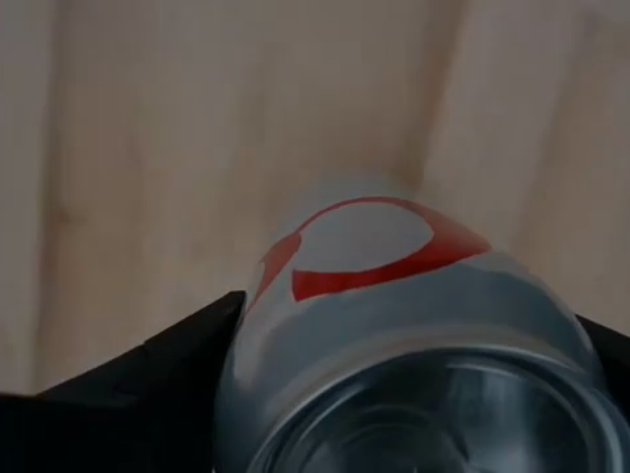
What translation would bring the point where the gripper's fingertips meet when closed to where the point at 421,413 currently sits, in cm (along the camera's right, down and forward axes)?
(0.0, 0.9, -4.0)

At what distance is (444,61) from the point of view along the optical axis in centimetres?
15.5

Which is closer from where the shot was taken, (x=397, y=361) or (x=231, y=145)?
(x=397, y=361)

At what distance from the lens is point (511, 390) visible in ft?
0.22

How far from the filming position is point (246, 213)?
167mm

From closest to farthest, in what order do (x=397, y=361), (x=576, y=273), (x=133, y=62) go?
(x=397, y=361) < (x=133, y=62) < (x=576, y=273)

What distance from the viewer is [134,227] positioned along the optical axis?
167 mm

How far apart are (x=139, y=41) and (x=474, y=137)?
0.415ft

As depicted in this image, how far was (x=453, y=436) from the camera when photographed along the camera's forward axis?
0.226 ft

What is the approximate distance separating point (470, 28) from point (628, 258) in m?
0.12

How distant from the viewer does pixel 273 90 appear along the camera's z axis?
6.15 inches

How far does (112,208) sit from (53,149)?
0.03m

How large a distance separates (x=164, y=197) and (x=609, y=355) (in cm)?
14.8

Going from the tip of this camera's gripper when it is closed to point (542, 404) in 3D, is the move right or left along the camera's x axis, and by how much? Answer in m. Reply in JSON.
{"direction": "right", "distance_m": 0.021}

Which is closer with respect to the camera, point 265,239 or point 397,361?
point 397,361

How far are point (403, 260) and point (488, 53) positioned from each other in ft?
0.39

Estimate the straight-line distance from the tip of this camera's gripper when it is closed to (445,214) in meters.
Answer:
0.07

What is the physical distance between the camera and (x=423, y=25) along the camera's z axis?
15.2 cm

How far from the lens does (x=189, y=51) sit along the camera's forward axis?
153 mm

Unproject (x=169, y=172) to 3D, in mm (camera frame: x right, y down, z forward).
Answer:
(-54, -24, 162)

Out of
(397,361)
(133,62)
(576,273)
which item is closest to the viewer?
(397,361)

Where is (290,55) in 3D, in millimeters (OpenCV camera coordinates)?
(-9, -65, 154)

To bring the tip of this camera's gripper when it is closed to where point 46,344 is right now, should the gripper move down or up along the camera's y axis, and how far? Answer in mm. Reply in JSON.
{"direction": "down", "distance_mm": 24}

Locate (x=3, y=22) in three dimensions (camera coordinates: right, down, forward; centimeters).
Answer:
(-10.5, -7.2, 15.0)

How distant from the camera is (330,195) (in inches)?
6.41
